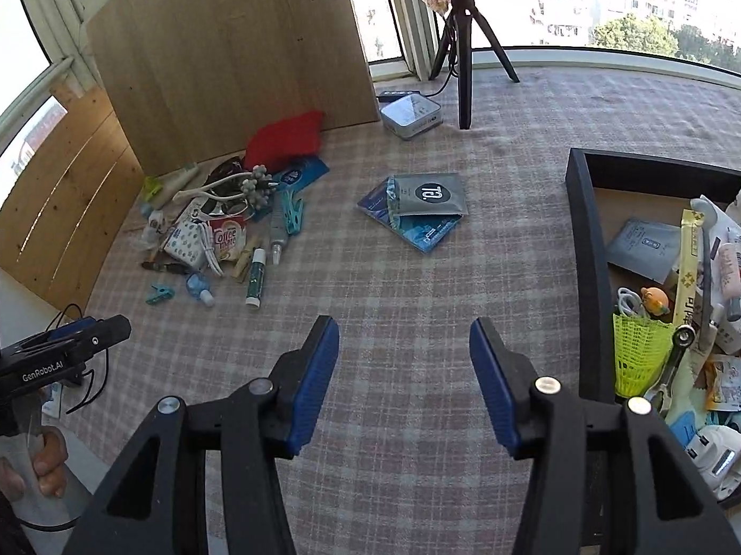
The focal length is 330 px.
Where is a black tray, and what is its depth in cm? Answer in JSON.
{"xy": [601, 175], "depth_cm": 30.6}
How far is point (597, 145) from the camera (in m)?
0.359
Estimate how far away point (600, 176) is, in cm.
30.8
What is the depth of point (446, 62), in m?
0.519
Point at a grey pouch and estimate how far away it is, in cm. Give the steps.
Pixel: (412, 194)
Edge pixels: (387, 195), (464, 193)
Size in the image = √((464 - 387)² + (195 - 193)²) = 77 px
Real size ≈ 8.3 cm
Distance from the camera = focal length · real size / size in the image = 330 · 8.3 / 77 = 35.6 cm
